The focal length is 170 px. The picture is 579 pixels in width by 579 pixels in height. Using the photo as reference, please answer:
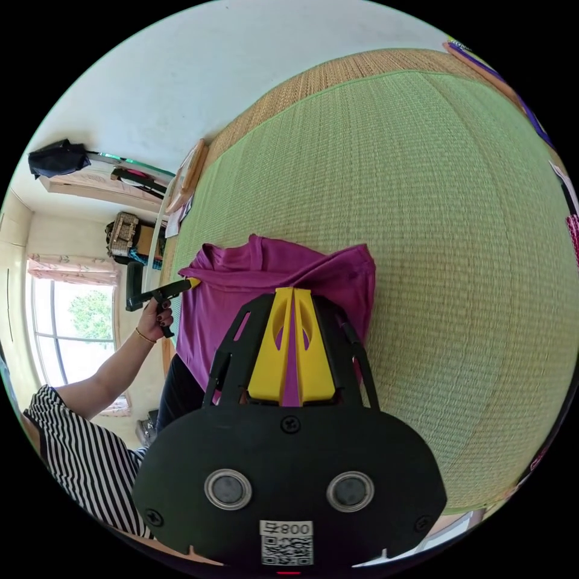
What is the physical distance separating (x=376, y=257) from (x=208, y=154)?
895mm

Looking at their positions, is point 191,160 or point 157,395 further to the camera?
point 157,395

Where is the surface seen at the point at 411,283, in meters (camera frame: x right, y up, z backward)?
(0.113, 0.012, -0.134)

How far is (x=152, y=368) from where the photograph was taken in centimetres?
229.1

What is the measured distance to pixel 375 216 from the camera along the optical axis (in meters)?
0.158

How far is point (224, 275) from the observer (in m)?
0.313

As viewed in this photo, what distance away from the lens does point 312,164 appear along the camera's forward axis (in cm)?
21.5

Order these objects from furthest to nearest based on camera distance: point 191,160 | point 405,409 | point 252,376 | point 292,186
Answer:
point 191,160, point 292,186, point 405,409, point 252,376

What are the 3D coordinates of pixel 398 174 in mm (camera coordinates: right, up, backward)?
(121, 137, -138)

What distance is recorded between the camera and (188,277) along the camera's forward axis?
1.315 feet

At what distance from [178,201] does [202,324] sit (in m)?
0.649

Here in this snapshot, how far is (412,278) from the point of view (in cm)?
13.3

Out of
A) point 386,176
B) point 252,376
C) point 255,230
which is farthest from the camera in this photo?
point 255,230

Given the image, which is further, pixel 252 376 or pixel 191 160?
pixel 191 160

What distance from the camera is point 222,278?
31.5 cm

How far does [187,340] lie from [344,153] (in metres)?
0.552

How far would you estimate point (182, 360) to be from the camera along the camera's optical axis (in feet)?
1.463

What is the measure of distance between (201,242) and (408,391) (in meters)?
0.561

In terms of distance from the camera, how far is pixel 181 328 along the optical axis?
45.3 cm

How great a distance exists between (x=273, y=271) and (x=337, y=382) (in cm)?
19.0

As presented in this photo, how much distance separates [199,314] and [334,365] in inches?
16.11

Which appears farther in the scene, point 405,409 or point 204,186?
point 204,186

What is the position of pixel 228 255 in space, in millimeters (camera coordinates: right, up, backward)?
(-124, 80, -313)
